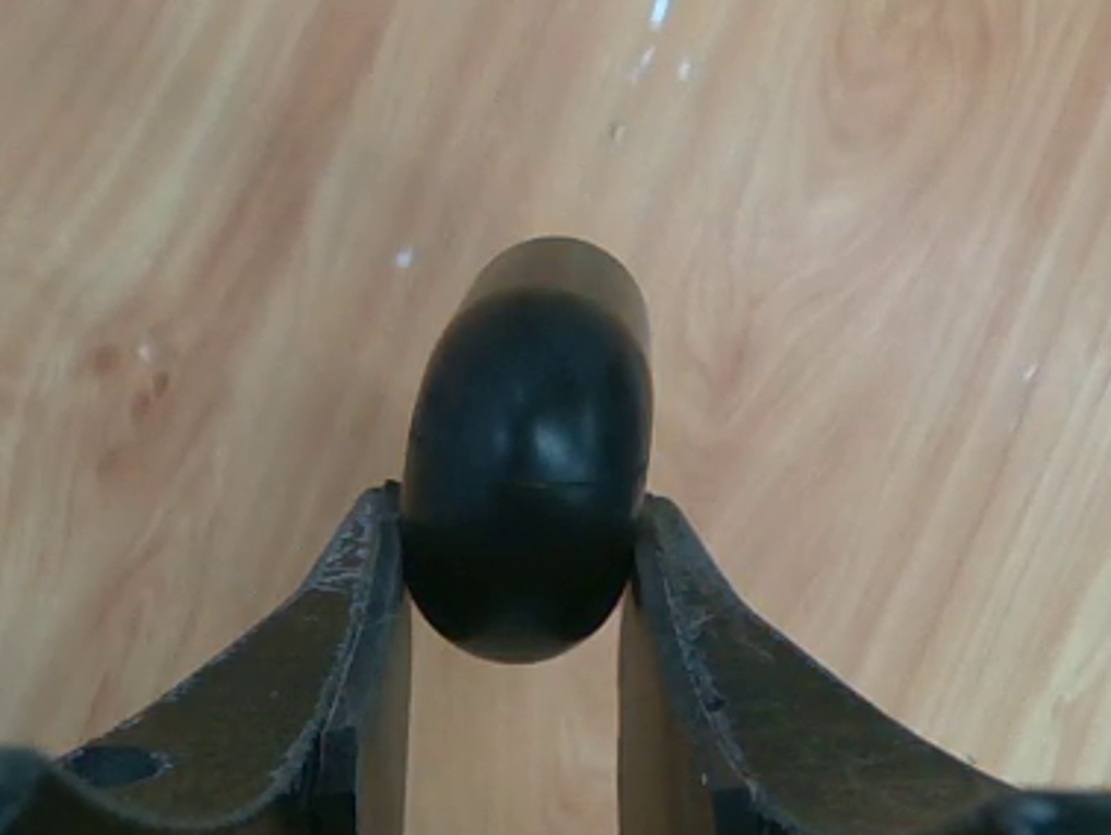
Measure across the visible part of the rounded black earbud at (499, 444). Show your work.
Actual size: about 2.2 cm
Endpoints: (413, 431), (645, 467)
Size in the image = sqrt((645 - 413)^2 + (467 - 431)^2) = 235 px
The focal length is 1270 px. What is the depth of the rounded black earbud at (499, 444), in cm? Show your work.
Depth = focal length * actual size / size in the image = 1270 * 2.2 / 235 = 11.9 cm
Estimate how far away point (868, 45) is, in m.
0.247
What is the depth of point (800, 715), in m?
0.086
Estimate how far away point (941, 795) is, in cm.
7.0
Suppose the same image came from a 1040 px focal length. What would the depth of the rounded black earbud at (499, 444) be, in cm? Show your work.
Depth = focal length * actual size / size in the image = 1040 * 2.2 / 235 = 9.7 cm
